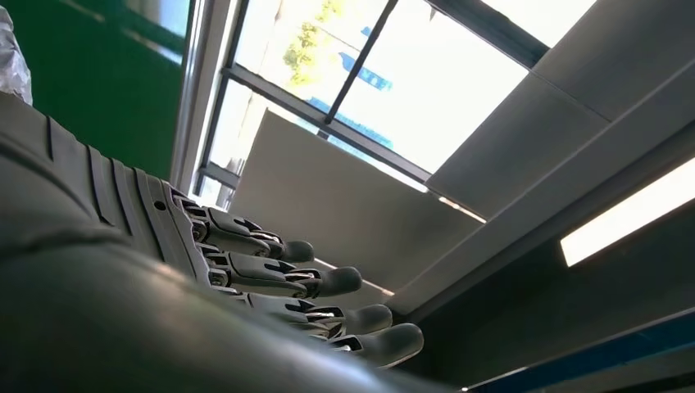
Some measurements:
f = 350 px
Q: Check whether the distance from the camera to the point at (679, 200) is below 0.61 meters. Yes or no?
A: No.
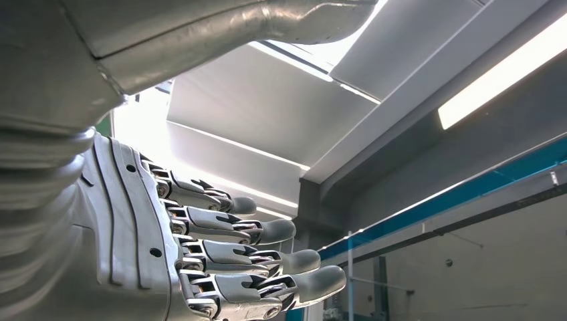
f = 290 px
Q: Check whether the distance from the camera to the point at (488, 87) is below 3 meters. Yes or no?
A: Yes.
